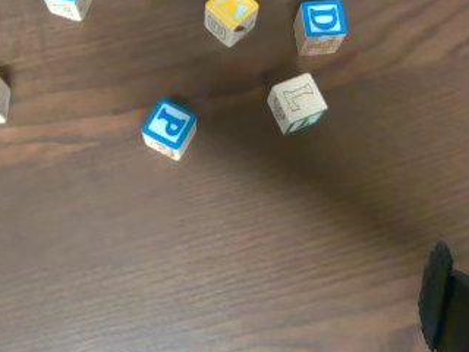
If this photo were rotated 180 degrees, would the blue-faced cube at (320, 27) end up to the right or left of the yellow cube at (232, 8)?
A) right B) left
B
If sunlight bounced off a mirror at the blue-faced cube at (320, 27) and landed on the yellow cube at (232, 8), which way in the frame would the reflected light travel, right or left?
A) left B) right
A
